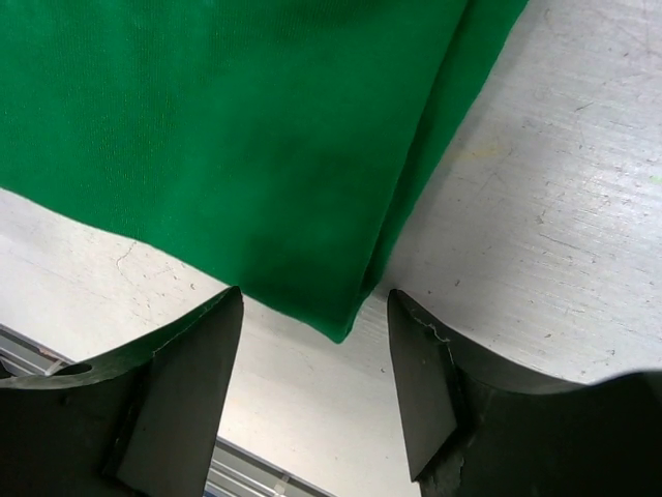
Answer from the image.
Input: What's the distance between the gripper's fingertips and the green cloth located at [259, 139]?
Output: 2.4 inches, roughly.
